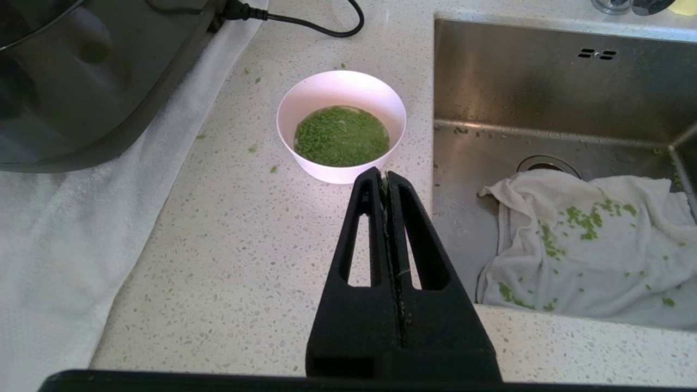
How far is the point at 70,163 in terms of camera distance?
25.7 centimetres

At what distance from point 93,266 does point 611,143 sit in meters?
0.71

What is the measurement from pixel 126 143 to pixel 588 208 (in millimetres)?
563

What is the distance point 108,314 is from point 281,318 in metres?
0.13

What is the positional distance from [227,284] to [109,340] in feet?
0.29

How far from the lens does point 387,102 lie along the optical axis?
327mm

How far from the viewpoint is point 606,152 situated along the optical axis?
558mm

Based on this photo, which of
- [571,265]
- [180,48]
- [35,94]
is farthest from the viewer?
[571,265]

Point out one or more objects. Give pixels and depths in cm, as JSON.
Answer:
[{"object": "white towel", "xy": [71, 228], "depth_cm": 29.4}, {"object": "bowl", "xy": [341, 123], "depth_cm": 33.9}]

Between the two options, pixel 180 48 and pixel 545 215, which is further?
pixel 545 215

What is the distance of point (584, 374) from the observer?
0.24 m

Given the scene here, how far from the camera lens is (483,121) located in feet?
1.88

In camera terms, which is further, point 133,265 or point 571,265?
point 571,265

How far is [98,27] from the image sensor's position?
219mm

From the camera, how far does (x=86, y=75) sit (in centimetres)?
22.3

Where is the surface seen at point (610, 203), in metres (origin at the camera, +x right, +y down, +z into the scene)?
(0.374, 0.013, 0.498)

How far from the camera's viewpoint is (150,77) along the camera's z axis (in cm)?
26.8

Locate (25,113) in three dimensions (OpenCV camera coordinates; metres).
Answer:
(-0.200, -0.050, 0.215)
